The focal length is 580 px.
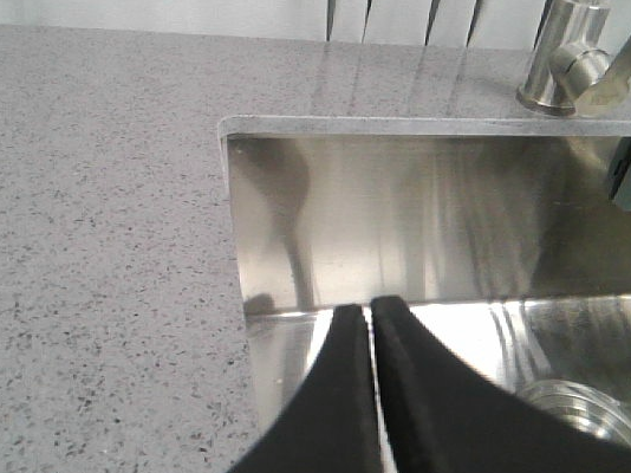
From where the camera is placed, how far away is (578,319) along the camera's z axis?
0.568 m

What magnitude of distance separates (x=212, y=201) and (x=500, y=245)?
33.1cm

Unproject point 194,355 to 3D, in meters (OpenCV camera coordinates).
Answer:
(-0.048, 0.047, 0.236)

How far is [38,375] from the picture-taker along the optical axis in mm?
222

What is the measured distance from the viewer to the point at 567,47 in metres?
0.451

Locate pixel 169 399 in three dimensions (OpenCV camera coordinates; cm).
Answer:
(-5.4, 6.0, 22.0)

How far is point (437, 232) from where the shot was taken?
0.541 metres

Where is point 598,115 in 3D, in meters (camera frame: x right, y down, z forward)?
(0.244, -0.105, 0.501)

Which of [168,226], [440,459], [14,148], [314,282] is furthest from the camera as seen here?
[314,282]

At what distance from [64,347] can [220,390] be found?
0.213ft

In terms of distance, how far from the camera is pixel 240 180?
44.4cm

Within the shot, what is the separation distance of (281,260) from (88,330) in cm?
28.7

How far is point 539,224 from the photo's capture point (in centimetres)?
54.9

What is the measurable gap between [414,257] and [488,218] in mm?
77

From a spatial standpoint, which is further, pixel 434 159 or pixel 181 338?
pixel 434 159

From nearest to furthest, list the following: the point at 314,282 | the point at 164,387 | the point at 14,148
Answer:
the point at 164,387 → the point at 14,148 → the point at 314,282

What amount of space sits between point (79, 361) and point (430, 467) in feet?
0.638

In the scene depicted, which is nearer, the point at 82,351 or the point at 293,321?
the point at 82,351

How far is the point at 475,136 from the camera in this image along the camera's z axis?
1.549 feet

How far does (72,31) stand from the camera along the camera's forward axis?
48.7 cm

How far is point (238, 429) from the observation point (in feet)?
0.697

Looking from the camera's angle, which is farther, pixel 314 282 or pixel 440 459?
pixel 314 282

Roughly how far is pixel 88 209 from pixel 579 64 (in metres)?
0.364
